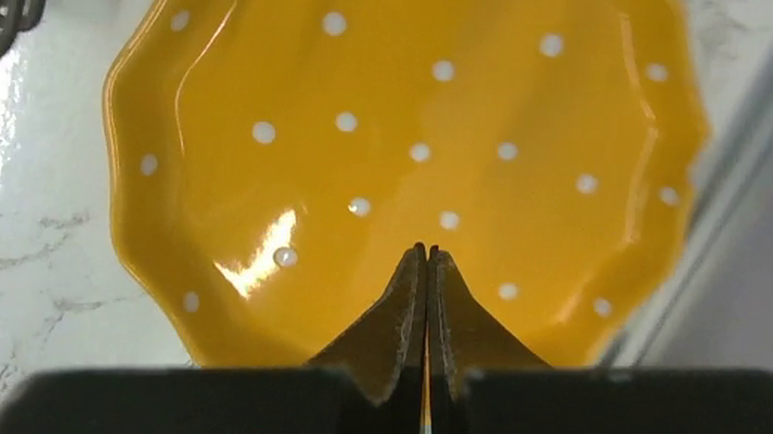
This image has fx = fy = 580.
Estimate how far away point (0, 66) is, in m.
0.179
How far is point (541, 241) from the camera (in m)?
0.221
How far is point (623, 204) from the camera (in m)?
0.219
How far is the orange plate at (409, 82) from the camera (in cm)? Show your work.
Real size ~ 19.1 cm
Edges: (107, 77), (691, 177)
Size in pixels = sqrt((691 - 107)**2 + (177 - 77)**2) = 592 px
Depth = focal length * real size / size in pixels = 580 * 19.1 / 592 = 18.7 cm
